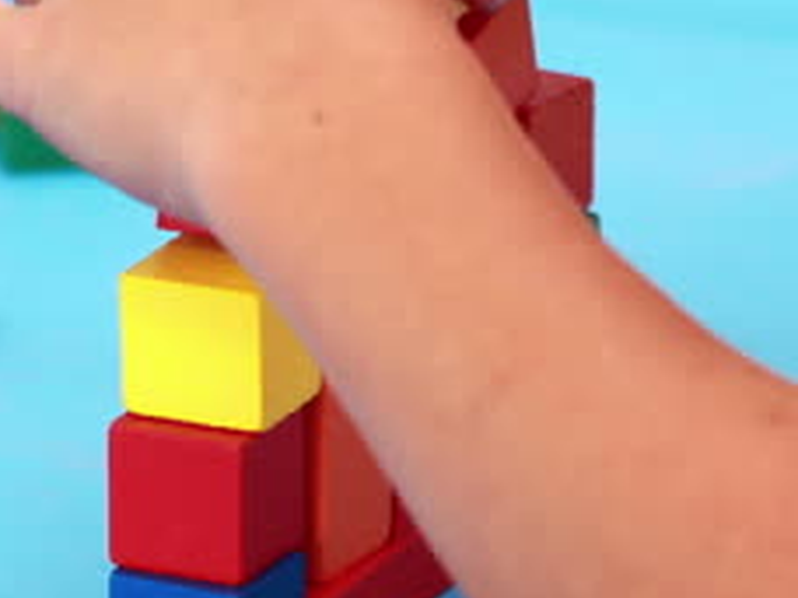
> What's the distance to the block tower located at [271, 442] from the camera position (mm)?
It's roughly 622 mm from the lens.
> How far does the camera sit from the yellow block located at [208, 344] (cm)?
The depth is 61.3 cm.
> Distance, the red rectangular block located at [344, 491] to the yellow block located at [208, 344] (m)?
I get 0.050 m.
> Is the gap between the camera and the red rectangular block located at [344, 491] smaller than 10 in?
No
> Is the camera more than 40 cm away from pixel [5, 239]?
Yes
